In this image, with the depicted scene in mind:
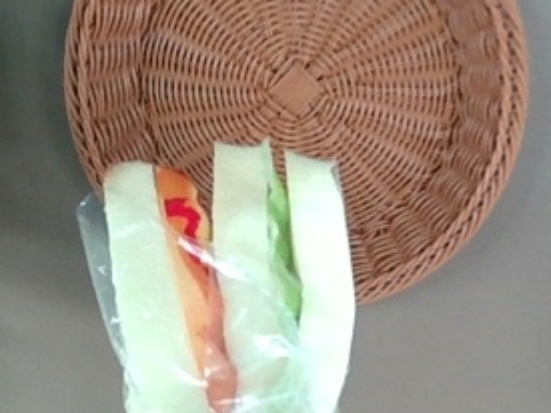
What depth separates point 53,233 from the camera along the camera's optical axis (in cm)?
60.6

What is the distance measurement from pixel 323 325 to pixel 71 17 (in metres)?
0.444

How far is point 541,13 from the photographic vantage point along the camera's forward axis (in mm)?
506

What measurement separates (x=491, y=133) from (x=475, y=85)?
3.4cm

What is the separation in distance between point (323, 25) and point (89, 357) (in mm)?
328

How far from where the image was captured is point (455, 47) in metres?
0.510

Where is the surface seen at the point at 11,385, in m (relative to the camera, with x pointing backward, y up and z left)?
(-0.657, -0.152, 0.222)

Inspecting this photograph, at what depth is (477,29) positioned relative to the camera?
0.480 metres

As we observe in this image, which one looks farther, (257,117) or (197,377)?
(257,117)

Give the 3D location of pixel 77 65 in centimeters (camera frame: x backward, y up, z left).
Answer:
(-51.2, 9.0, 12.7)

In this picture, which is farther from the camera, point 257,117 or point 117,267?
point 257,117

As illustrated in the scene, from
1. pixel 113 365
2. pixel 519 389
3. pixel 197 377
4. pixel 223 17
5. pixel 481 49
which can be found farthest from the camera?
pixel 113 365

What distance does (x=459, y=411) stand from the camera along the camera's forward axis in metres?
0.608

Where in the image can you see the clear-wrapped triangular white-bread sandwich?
[225,337]

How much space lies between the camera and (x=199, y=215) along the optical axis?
16.5 centimetres

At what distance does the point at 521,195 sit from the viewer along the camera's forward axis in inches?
21.49

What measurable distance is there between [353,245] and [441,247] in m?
0.069

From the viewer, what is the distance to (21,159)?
589 millimetres
